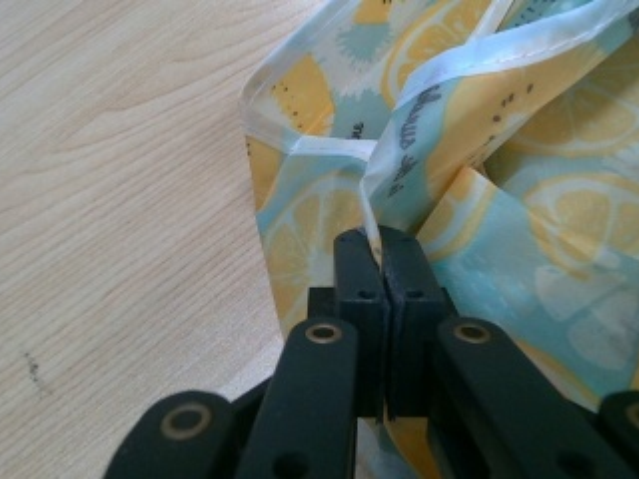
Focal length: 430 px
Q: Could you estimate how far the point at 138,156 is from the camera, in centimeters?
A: roughly 14.3 cm
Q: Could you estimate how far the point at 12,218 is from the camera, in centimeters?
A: roughly 14.3 cm
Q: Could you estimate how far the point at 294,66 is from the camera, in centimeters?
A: roughly 12.5 cm
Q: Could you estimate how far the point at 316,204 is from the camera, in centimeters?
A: roughly 10.7 cm
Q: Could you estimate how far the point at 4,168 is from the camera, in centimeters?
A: roughly 15.1 cm
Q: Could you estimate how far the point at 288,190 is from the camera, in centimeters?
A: roughly 11.0 cm
